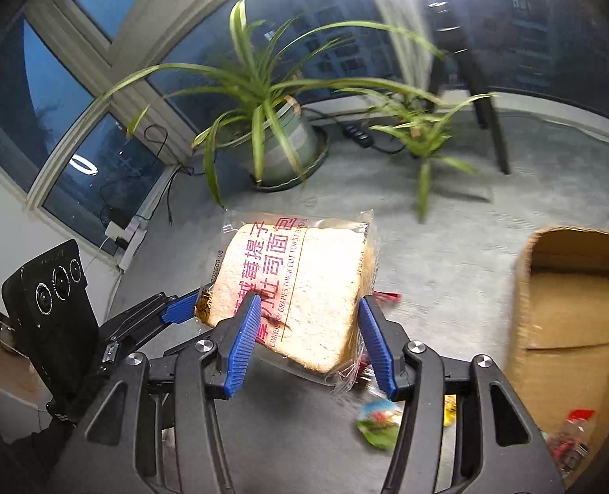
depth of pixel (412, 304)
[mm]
210 mm.

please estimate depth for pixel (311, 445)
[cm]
18.0 cm.

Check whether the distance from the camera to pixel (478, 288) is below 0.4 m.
Yep.

